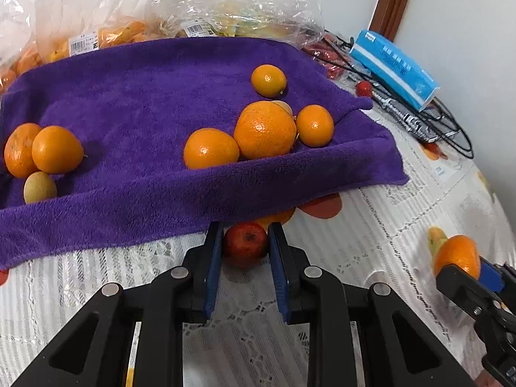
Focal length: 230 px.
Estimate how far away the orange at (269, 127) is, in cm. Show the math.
Physical span: about 4.0 cm
Opposite edges: (233, 133), (294, 124)
Apparent span = sqrt((294 - 233)^2 + (133 - 124)^2) = 62 px
Depth = focal length * physical span / apparent span = 230 * 4.0 / 62 = 14.8 cm
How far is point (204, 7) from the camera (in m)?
0.23
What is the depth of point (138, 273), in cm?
10.5
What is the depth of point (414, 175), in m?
0.19
